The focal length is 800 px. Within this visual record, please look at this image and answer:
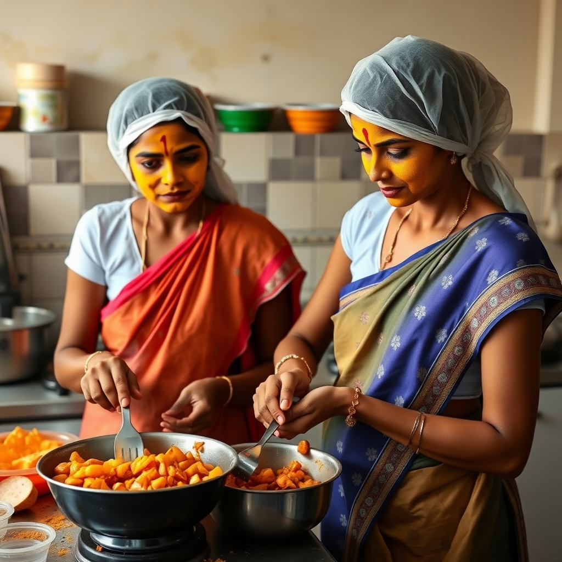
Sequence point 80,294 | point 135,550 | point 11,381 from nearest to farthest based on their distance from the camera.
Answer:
point 135,550
point 80,294
point 11,381

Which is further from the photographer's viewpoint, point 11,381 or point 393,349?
point 11,381

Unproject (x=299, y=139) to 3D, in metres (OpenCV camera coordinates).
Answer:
(0.07, -0.51, 2.87)

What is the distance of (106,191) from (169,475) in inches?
67.4

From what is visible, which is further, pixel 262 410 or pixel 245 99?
pixel 245 99

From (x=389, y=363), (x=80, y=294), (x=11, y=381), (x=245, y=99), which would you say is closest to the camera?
(x=389, y=363)

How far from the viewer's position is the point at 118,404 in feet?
4.88

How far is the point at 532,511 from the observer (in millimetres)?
2643

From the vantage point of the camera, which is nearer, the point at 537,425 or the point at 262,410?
the point at 262,410

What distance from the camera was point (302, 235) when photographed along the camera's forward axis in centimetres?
294

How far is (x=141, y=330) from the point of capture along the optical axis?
179cm

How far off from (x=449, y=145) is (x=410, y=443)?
0.52 meters

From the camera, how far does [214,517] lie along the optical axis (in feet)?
4.24

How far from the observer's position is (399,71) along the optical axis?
1346 mm

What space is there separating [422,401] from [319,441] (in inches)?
45.0

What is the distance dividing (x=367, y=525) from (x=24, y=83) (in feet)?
6.26

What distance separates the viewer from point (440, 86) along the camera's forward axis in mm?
1331

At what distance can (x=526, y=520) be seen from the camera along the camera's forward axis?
2.64 meters

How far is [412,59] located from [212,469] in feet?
2.48

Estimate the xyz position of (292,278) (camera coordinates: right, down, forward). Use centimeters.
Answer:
(3, -1, 185)

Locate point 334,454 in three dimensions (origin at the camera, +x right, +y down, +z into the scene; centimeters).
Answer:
(10, 34, 156)

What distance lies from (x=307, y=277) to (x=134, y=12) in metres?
1.13

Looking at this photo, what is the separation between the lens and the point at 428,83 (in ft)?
4.39
